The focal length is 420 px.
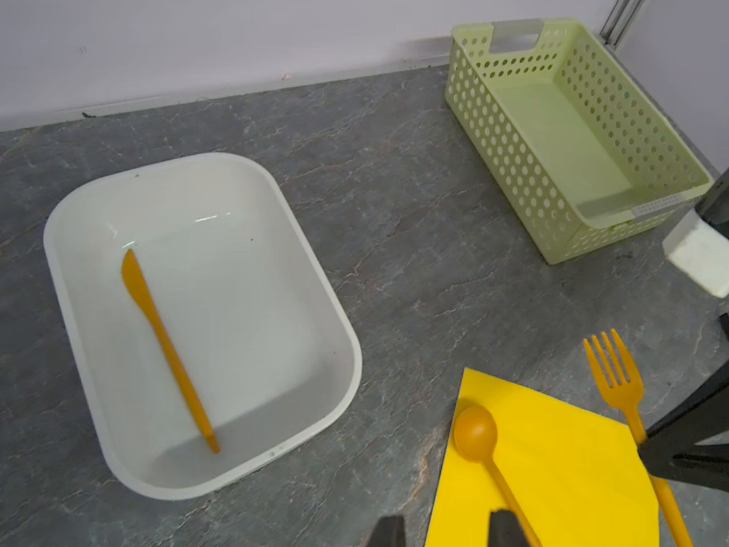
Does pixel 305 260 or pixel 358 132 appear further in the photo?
pixel 358 132

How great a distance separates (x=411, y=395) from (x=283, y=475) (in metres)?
0.117

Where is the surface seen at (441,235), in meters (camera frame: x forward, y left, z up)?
(0.461, -0.087, 0.038)

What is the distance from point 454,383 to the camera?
1.244 feet

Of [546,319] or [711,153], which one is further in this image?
[711,153]

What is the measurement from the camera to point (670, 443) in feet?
0.624

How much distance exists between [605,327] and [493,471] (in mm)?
201

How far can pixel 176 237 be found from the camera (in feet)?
1.408

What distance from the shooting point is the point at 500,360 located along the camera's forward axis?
1.291 ft

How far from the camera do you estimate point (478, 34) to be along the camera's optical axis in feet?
1.695

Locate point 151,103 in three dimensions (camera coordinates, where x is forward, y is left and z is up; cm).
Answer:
(51.5, 22.0, 16.8)

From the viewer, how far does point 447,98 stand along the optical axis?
55.9 cm

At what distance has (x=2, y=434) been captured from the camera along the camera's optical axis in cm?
34.4

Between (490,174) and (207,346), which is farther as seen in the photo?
(490,174)

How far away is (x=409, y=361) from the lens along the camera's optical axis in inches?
15.25

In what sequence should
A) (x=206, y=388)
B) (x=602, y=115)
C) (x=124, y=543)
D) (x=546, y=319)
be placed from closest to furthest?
(x=124, y=543) → (x=206, y=388) → (x=546, y=319) → (x=602, y=115)

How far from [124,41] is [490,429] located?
1.648ft

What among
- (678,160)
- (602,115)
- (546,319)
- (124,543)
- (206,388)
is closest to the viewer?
(124,543)

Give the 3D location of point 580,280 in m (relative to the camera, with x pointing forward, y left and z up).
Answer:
(0.448, -0.246, -0.007)

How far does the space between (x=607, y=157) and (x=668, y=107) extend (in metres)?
0.256

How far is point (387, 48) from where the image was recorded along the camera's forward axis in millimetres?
605

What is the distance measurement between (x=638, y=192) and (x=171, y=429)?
1.880ft

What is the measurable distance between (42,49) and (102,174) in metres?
0.120
